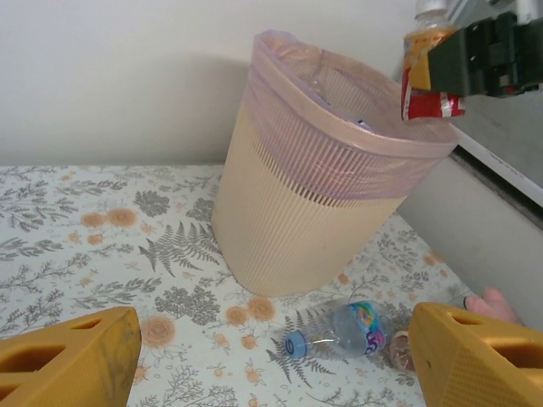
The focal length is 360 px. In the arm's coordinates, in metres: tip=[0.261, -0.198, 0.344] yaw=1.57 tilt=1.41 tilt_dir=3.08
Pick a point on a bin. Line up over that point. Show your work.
Bin: pixel (316, 181)
Going straight down, the gripper lands: below the image
Error right in the image ≈ 0.091 m
Error up in the image ≈ 0.266 m
Image right, in the arm's axes = (cos(yaw), sin(yaw)) = (cos(1.57), sin(1.57)) = (0.001, 1.000)
Image up, in the arm's axes = (-sin(yaw), cos(yaw)) = (-1.000, 0.001)
Move = error right · image right + error up · image up = 0.091 · (0.001, 1.000) + 0.266 · (-1.000, 0.001) = (-0.266, 0.091) m
Target = tip + move = (0.261, -0.198) + (-0.266, 0.091) = (-0.005, -0.107) m
Length of the move = √((-0.266)² + 0.091²) = 0.281 m
Lined up to begin with (within 0.02 m)? 0.281 ≥ 0.02, so no
